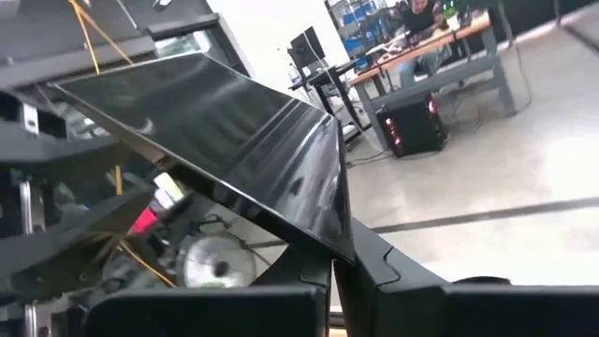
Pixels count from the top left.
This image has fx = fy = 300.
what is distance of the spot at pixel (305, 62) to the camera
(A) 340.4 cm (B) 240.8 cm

A

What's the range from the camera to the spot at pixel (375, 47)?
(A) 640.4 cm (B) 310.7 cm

B

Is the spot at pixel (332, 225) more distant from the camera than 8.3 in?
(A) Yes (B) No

B

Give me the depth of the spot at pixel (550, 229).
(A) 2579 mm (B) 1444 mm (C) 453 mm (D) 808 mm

B

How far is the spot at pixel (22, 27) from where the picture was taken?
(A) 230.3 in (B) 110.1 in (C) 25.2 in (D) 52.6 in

B

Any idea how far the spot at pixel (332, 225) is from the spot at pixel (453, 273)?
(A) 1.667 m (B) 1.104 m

A

